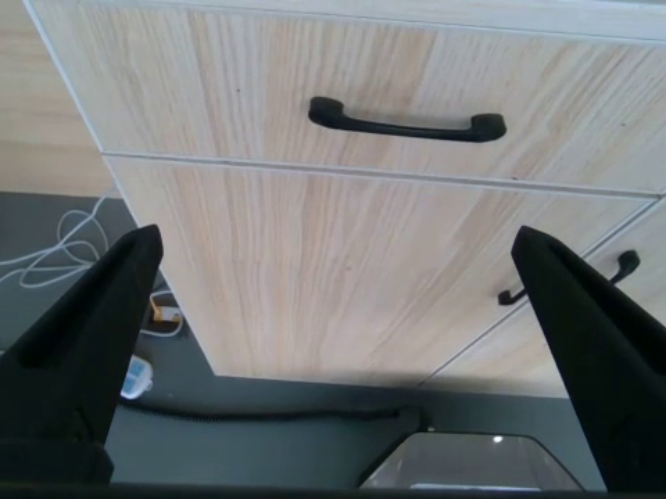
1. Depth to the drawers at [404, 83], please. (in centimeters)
27.5 cm.
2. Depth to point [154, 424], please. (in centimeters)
92.2 cm.
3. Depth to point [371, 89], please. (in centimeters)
27.9 cm.
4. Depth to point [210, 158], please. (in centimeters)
33.8 cm.
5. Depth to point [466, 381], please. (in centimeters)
90.7 cm.
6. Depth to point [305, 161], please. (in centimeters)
34.0 cm.
